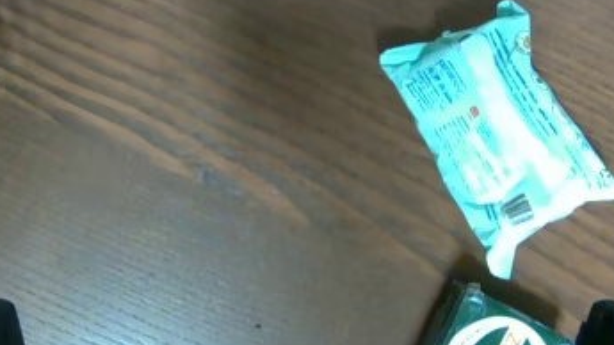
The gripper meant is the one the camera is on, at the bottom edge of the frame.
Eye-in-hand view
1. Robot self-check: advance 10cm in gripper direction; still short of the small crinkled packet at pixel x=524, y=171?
Yes.
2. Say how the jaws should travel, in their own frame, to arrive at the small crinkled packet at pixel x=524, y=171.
Right by 10.8cm, down by 6.5cm, forward by 16.5cm.
